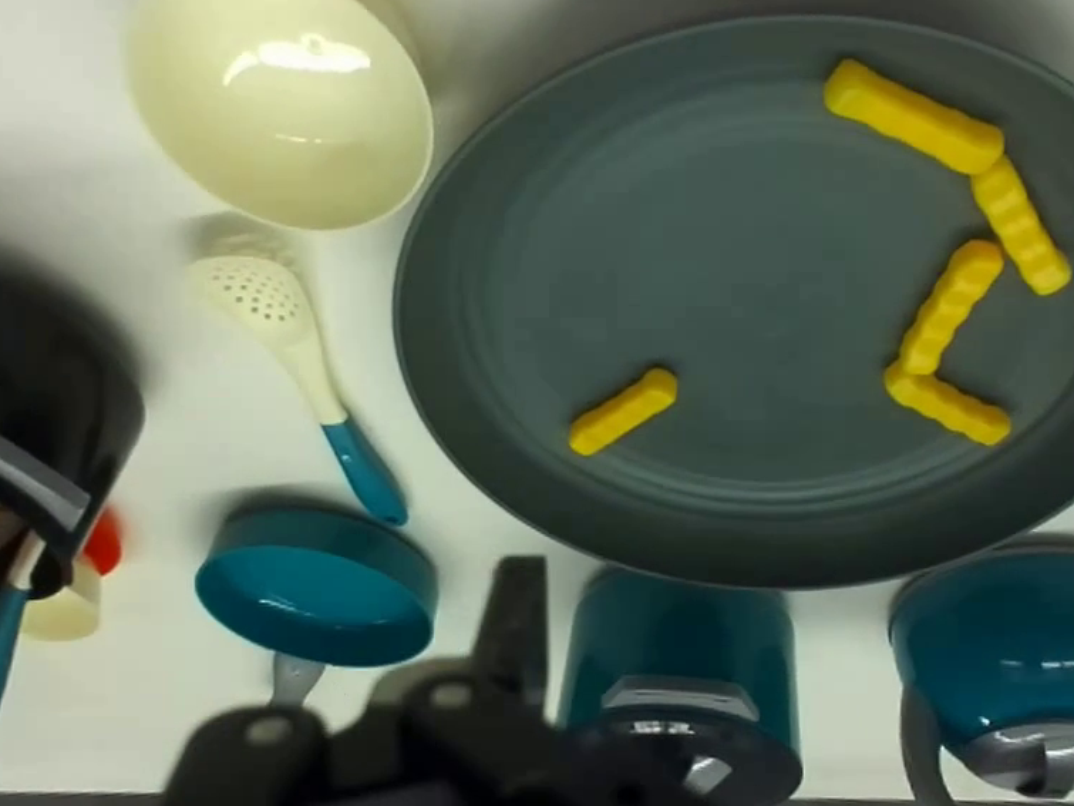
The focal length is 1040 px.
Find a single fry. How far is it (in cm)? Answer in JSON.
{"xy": [625, 410], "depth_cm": 39.5}
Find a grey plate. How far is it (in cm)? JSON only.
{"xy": [702, 241], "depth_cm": 34.5}
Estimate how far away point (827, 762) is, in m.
0.658
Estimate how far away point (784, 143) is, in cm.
31.4
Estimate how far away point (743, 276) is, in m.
0.355
